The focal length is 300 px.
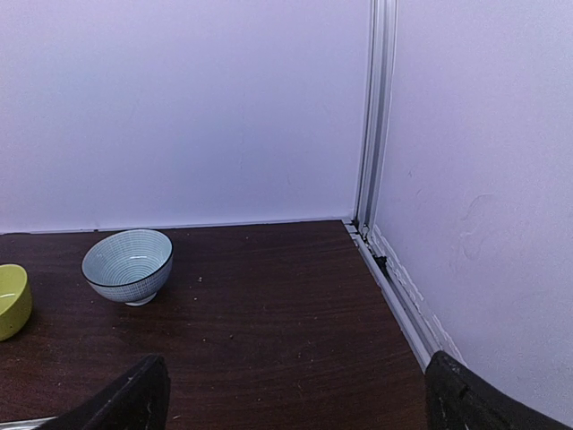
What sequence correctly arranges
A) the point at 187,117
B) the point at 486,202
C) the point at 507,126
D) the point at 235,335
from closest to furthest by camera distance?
the point at 507,126, the point at 486,202, the point at 235,335, the point at 187,117

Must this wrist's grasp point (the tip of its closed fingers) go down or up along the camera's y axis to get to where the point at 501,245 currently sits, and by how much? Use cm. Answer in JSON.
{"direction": "up", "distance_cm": 2.4}

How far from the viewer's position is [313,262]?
403 mm

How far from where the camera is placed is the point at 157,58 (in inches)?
14.81

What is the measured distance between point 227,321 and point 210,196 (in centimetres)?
23.9

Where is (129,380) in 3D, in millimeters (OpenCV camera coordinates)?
(-48, 49, 71)

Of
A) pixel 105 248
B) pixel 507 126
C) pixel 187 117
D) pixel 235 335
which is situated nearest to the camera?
pixel 507 126

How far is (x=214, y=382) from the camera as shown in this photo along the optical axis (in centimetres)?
23.7

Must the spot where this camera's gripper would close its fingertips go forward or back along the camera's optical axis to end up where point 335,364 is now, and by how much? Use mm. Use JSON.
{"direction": "forward", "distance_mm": 168}

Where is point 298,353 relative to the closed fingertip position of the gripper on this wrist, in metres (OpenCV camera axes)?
(0.006, 0.081, 0.180)

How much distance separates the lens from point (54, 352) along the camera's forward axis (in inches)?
9.19

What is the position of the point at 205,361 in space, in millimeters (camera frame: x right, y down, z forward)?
(-81, 141, 258)

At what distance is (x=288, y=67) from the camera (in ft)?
1.356

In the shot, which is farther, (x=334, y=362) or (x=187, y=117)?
(x=187, y=117)

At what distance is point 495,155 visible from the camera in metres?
0.235

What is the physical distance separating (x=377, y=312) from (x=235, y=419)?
0.191 metres

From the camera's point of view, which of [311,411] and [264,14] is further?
[264,14]

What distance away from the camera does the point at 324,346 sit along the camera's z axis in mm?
280

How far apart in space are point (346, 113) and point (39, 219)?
598 millimetres

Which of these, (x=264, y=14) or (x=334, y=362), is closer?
(x=334, y=362)

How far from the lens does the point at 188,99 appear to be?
413mm

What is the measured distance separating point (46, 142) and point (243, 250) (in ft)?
1.293

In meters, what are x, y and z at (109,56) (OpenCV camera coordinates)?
(-0.273, -0.236, 0.360)

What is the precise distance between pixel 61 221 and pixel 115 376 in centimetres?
38.1

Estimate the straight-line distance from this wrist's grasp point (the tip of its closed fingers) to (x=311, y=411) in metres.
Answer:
0.167

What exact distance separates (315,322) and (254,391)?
4.07 inches

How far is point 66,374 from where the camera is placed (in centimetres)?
21.5
